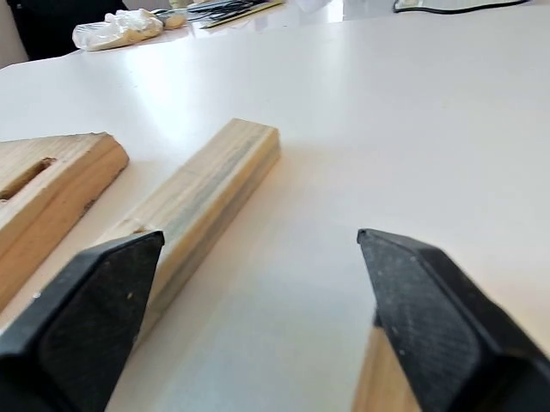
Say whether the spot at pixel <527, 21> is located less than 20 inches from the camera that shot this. yes
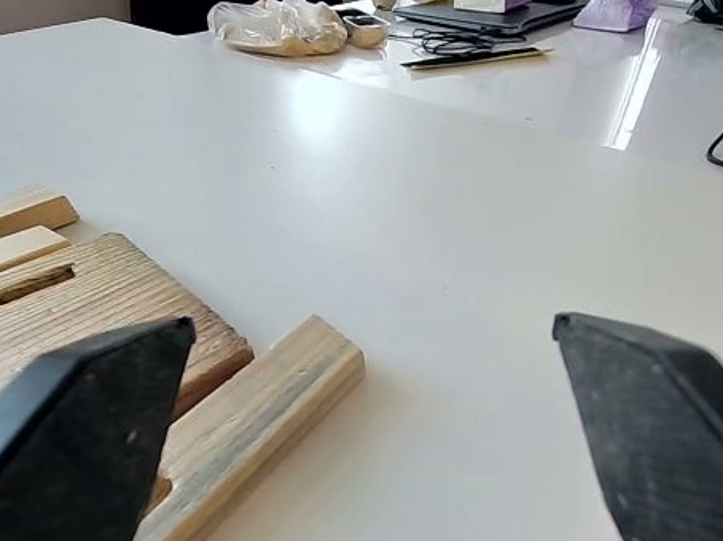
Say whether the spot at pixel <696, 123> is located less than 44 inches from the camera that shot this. yes
